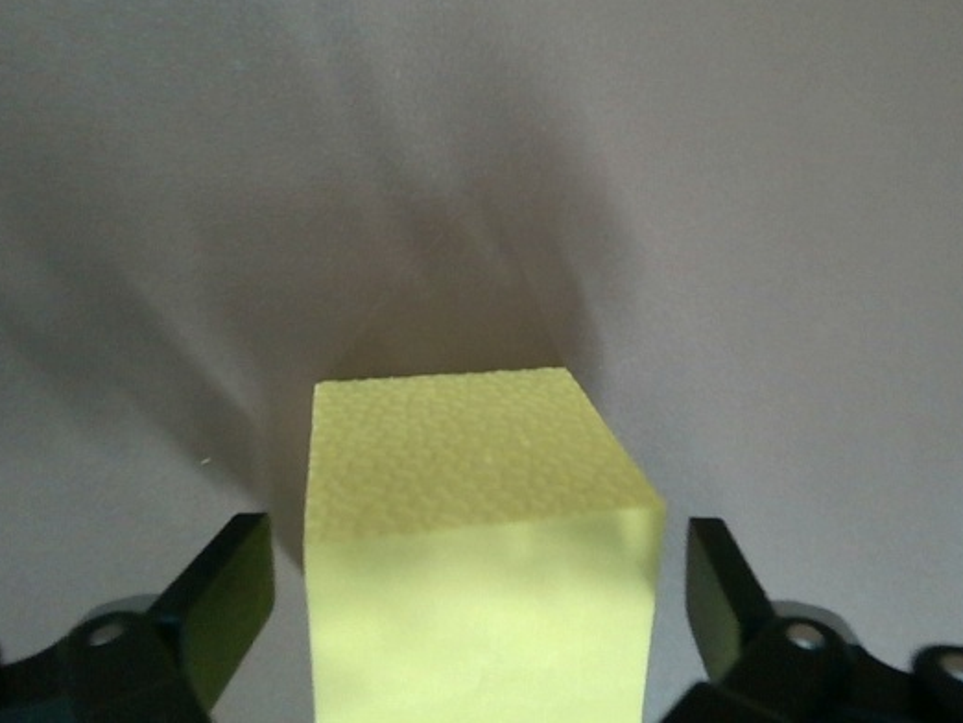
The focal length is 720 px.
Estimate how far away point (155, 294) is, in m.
0.150
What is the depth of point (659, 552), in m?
0.126
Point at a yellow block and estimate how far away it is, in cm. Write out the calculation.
Location: (484, 524)
Endpoints: (305, 545), (659, 545)
Size in the image = 659 − 305 = 354 px
Actual size ≈ 5.9 cm
Depth = focal length × actual size / size in the image = 720 × 5.9 / 354 = 12.0 cm
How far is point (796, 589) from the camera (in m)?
0.218
